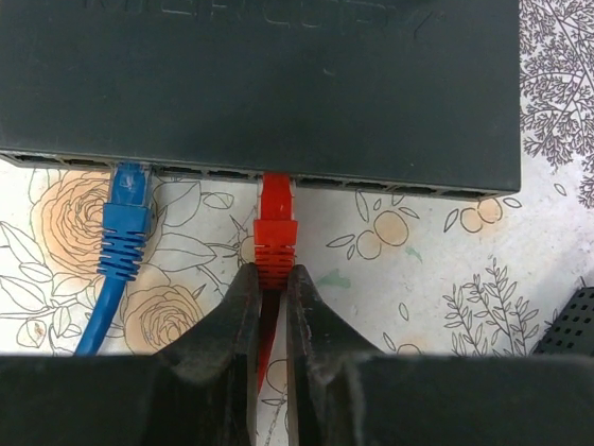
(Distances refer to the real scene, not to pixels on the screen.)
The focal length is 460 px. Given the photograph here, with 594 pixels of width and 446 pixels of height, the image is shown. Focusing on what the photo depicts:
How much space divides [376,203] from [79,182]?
10.0cm

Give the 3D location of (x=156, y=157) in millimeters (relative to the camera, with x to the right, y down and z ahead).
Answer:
(-40, -18, 127)

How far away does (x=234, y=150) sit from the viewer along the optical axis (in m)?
0.130

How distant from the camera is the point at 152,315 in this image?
146mm

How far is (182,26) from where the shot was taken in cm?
13.0

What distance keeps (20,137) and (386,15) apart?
111 mm

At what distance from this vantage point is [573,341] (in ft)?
0.478

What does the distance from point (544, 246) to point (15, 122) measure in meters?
0.175

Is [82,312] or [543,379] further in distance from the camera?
[82,312]

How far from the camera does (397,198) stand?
0.161m

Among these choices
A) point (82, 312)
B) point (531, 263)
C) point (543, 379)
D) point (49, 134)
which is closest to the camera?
point (543, 379)

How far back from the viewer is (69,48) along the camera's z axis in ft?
0.413

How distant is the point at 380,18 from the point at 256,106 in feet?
0.151

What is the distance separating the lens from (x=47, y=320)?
14.2cm

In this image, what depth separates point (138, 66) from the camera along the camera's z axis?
128 mm

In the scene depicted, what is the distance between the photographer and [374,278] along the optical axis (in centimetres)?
15.7

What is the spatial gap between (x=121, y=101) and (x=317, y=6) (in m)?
0.063

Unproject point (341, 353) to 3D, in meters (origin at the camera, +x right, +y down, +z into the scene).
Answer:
(0.007, 0.022, 0.080)

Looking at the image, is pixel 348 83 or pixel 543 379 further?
pixel 348 83

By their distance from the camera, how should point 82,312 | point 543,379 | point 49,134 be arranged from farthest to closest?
1. point 82,312
2. point 49,134
3. point 543,379

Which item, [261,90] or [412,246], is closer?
[261,90]

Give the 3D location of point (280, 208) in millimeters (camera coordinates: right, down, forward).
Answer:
(-5, -4, 137)

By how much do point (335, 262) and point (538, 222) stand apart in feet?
0.246
